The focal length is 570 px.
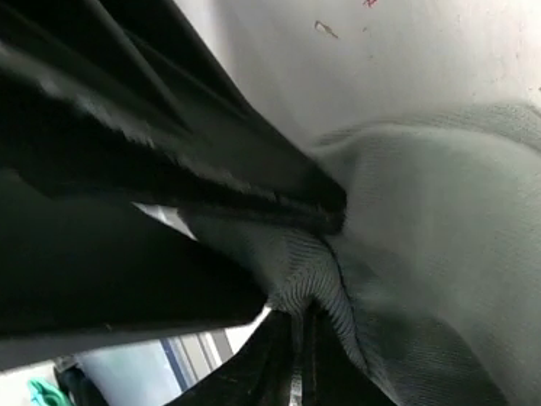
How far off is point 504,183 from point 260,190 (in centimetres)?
3.9

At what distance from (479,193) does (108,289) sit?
0.070 m

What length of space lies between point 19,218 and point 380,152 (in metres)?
0.070

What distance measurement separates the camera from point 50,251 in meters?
0.110

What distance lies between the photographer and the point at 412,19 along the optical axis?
0.097 metres

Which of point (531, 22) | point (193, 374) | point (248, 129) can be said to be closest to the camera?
point (531, 22)

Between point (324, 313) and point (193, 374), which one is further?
point (193, 374)

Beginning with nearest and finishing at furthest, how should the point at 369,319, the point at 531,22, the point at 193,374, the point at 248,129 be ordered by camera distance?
1. the point at 531,22
2. the point at 248,129
3. the point at 369,319
4. the point at 193,374

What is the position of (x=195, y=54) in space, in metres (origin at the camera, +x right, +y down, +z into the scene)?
(-0.014, -0.028, 0.113)

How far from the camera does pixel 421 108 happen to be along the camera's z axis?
102mm

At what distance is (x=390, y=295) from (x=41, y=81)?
0.085 m

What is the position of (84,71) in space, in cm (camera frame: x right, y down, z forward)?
(-2.7, -1.9, 8.8)

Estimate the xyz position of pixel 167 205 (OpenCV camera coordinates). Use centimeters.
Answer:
(-1.6, 0.0, 9.0)

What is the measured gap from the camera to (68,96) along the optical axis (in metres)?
0.069

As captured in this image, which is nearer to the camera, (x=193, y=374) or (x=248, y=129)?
(x=248, y=129)

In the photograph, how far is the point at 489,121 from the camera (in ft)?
0.296

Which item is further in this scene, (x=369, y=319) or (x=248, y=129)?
(x=369, y=319)

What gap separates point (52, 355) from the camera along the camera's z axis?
0.103 meters

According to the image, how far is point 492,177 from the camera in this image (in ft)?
0.291

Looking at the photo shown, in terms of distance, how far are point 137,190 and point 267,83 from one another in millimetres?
65

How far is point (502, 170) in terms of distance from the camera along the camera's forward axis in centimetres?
8.7

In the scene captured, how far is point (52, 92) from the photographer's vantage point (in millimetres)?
68

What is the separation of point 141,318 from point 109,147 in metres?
0.044
